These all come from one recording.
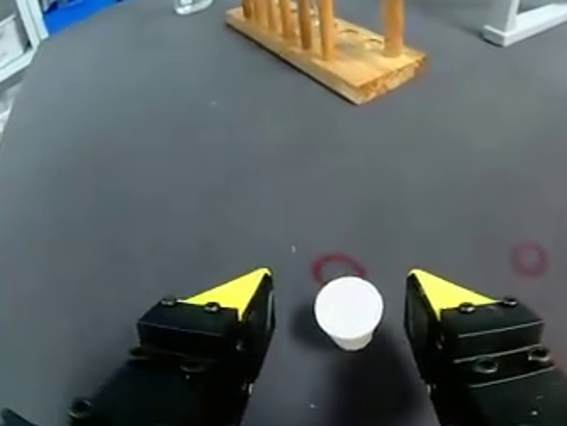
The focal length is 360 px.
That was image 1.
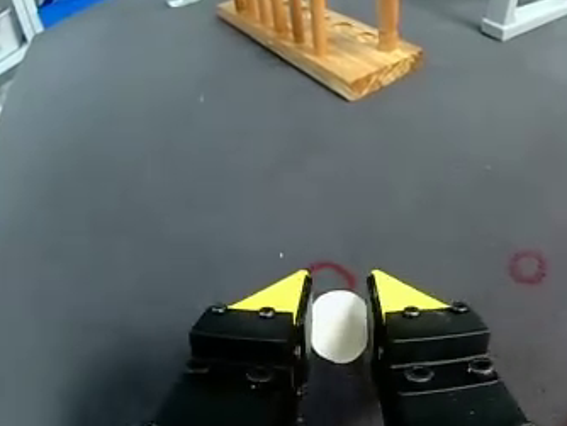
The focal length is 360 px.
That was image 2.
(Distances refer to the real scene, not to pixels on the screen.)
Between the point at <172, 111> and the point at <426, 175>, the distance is 0.18 m.
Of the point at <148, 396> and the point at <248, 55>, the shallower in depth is the point at <148, 396>.
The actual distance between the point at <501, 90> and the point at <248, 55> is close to 0.20 m.
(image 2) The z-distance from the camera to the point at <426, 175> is 0.16 m.
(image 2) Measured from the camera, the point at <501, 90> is 0.19 m away.
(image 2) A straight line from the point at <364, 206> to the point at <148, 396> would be 0.13 m long.
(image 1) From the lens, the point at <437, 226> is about 0.15 m away.
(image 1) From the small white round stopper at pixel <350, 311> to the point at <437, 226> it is 0.07 m.
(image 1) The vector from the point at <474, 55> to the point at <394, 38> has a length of 0.08 m.
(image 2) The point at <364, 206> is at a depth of 0.16 m.
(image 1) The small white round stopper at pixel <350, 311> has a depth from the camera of 0.11 m.
